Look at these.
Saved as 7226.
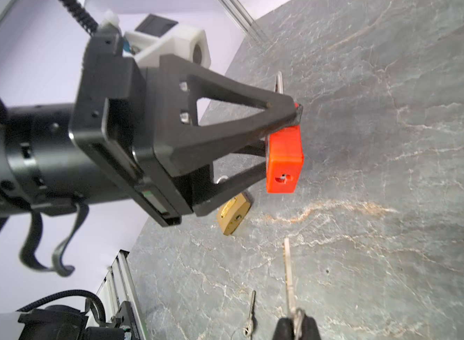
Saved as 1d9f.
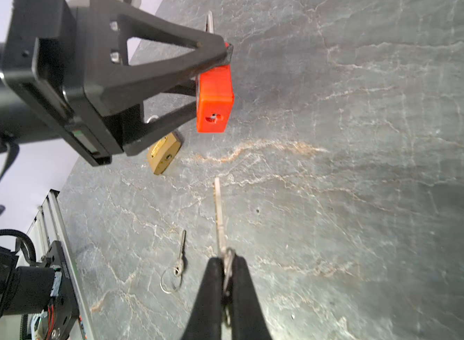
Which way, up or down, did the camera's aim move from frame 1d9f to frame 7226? up
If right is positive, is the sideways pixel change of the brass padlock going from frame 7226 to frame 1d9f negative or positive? negative
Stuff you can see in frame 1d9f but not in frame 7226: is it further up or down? down
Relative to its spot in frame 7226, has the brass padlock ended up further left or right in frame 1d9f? left
